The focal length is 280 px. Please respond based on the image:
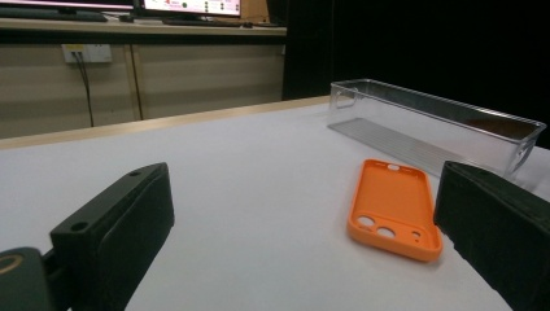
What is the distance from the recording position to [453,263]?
0.735 ft

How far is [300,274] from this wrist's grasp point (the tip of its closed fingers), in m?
0.122

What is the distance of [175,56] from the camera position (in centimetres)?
145.2

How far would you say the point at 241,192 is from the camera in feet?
0.957

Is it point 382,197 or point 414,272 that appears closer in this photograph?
point 414,272

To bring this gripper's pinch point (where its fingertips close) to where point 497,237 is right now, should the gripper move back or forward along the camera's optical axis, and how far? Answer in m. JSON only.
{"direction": "back", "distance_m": 0.043}

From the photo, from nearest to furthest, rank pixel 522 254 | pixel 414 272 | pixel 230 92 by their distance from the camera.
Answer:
pixel 522 254 < pixel 414 272 < pixel 230 92

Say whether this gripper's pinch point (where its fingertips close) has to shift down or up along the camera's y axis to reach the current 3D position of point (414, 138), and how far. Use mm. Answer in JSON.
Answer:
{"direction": "up", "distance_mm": 30}

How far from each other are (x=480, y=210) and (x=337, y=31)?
156.2 cm

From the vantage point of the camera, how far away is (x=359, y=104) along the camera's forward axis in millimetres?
411

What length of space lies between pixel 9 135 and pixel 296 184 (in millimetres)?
1410

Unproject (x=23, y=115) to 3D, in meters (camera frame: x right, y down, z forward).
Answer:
(-1.046, -0.166, 1.162)

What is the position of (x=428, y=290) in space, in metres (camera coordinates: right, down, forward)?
(0.110, 0.097, 0.200)

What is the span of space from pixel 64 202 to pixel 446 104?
1.559ft

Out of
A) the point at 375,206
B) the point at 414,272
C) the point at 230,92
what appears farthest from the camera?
the point at 230,92

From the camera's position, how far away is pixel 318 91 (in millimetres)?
1596

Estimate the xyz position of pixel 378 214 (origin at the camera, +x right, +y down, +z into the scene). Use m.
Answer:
(0.100, 0.057, 0.273)

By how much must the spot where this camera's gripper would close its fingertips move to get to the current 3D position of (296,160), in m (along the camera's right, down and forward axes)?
(0.017, -0.002, 0.251)

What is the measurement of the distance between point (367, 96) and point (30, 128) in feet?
4.655

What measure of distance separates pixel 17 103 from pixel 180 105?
27.01 inches

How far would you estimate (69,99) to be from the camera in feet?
4.039

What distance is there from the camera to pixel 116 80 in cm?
132.6

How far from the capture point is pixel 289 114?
1.704ft

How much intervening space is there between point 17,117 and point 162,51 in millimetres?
668

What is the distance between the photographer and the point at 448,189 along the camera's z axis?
3.44 inches

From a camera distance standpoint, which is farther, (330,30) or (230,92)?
(230,92)

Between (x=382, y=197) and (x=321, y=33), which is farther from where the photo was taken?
(x=321, y=33)
